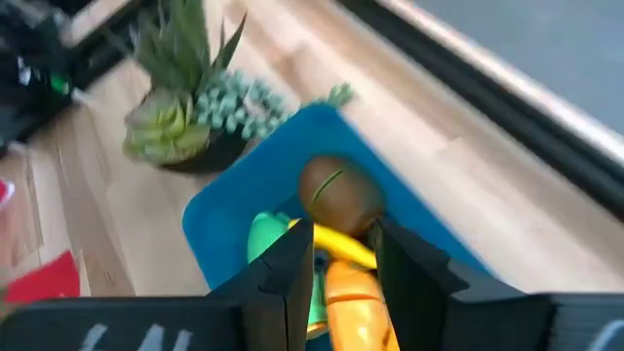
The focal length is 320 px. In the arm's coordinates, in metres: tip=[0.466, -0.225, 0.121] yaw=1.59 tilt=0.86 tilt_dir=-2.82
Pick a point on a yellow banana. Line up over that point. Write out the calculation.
Yellow banana: pixel (345, 249)
Spot straight below the gripper: (392, 279)
Gap right in the picture ≈ -0.022 m
Gap up in the picture ≈ 0.012 m
Picture right, in the arm's axes = (cos(yaw), sin(yaw)) = (cos(1.59), sin(1.59)) = (-0.019, 1.000)
Picture up, in the arm's axes = (-sin(yaw), cos(yaw)) = (-1.000, -0.019)
Move = gap right * picture right + gap up * picture up = -0.022 * (-0.019, 1.000) + 0.012 * (-1.000, -0.019) = (-0.012, -0.022) m
Target = tip + move = (0.466, -0.225) + (-0.012, -0.022) = (0.454, -0.247) m
Length of the move = sqrt((-0.012)^2 + (-0.022)^2) = 0.025 m
Lined up before the move (within 0.02 m)? 0.025 >= 0.02, so no
